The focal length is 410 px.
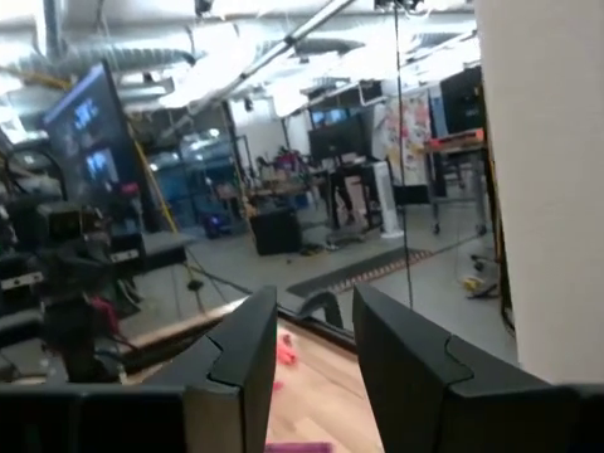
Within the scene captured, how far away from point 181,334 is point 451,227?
14.082 feet

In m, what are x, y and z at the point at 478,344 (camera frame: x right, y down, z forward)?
(0.937, 0.625, 2.205)

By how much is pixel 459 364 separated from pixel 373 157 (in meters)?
5.014

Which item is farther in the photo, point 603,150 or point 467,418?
point 603,150

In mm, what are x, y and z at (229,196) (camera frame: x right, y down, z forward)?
(-925, -377, 5152)

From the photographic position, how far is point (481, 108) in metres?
2.637

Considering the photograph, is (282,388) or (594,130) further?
(282,388)

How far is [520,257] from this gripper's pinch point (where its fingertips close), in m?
0.138

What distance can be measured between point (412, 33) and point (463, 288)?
10.601 feet

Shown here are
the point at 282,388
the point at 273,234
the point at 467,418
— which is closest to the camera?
the point at 467,418

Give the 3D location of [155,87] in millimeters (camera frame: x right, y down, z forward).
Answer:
(-1661, -1575, 4520)

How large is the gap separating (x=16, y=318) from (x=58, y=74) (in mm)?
3584

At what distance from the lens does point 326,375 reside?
57.2 cm

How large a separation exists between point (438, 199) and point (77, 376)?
4.440 meters

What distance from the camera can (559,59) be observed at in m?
0.154

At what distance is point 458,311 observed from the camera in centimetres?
262.6

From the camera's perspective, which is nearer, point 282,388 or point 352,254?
point 282,388

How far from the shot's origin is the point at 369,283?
345.6cm

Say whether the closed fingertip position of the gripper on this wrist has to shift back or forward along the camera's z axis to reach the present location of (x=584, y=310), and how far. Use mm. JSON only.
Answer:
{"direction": "forward", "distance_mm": 60}

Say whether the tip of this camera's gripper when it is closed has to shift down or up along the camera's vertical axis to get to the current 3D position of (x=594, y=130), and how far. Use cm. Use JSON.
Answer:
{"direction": "up", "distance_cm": 5.3}

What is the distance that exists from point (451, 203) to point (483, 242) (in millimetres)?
1115

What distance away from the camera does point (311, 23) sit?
12.019ft

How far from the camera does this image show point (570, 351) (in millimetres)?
181

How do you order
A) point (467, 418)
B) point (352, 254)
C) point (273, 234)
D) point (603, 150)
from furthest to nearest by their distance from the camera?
point (273, 234)
point (352, 254)
point (603, 150)
point (467, 418)

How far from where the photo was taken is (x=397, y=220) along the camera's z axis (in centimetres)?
482.5

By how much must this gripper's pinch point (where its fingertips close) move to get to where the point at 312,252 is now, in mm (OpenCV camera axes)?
(116, 287, 4768)

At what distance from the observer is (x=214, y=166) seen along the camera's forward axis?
5.066m
